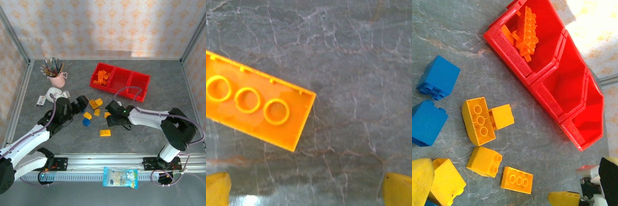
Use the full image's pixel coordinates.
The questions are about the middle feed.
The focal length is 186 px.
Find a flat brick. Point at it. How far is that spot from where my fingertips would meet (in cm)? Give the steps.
Where the fingertips would meet: at (307, 181), depth ≈ 9.3 cm
Flat brick: at (247, 99), depth ≈ 9.7 cm
Forward = object depth - fingertip depth = 9.7 - 9.3 = 0.4 cm
Right of the fingertips ≈ -3.1 cm
Down from the fingertips ≈ -4.2 cm
Distance = √(forward² + right² + down²) = √(0.4² + (-3.1)² + (-4.2)²) = 5.2 cm
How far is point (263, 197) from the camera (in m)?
0.11
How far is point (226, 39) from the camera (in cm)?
10.4
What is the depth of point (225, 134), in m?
0.11
